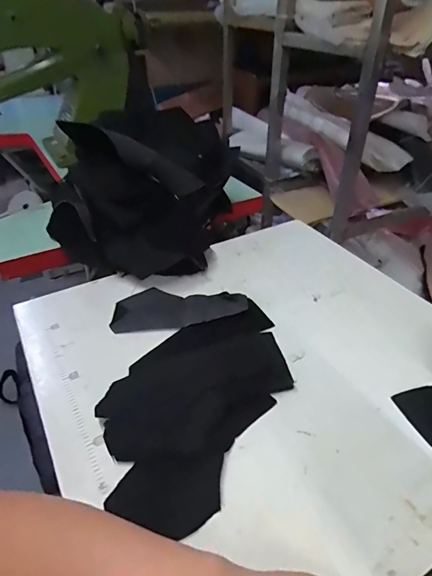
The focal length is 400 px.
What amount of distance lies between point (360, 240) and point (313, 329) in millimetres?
1109

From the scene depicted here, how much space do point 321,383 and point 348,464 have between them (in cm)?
9.7

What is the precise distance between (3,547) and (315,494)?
0.842ft

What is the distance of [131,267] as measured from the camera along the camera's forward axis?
636 millimetres

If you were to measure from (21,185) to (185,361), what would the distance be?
213.2cm

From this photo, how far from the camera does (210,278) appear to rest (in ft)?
2.093

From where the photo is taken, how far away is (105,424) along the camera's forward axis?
1.353ft

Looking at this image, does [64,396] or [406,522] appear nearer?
[406,522]

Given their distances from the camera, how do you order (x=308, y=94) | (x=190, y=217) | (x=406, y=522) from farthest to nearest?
(x=308, y=94)
(x=190, y=217)
(x=406, y=522)

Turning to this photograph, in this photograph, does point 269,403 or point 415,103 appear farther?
point 415,103

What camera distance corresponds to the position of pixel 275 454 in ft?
1.315

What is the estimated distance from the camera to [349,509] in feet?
1.184

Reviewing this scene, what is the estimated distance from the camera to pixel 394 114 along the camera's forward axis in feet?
4.262

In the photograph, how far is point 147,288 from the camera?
24.28 inches

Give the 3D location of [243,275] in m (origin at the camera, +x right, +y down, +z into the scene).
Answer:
(0.045, -0.020, 0.638)

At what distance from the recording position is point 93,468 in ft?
1.273

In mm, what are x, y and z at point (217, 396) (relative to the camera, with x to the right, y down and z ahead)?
(1, 118, 437)

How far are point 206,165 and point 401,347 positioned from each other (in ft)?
1.359

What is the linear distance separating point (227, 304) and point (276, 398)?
0.161m

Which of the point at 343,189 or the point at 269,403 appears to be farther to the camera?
the point at 343,189

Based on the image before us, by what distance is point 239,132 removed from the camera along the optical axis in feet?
4.992

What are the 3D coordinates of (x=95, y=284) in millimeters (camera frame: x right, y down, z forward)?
(-187, -6, 621)

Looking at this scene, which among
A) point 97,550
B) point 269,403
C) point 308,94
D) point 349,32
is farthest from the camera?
point 308,94
